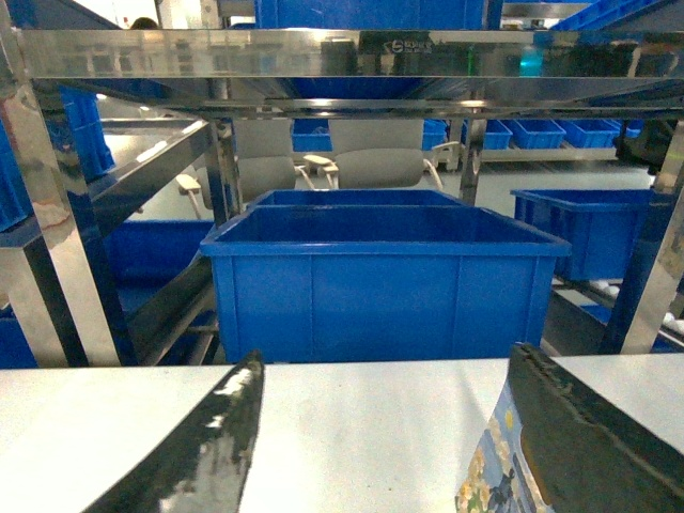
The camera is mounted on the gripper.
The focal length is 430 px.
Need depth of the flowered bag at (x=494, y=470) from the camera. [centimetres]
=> Looks like 29.6 cm.
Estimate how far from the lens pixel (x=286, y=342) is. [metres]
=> Around 0.581 m.
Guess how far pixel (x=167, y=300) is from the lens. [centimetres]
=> I'd say 75.0 cm.
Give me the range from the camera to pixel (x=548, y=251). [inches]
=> Close to 21.3 in.
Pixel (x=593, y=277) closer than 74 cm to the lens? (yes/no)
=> No
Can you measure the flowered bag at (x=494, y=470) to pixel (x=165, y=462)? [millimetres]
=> Roughly 285 mm.
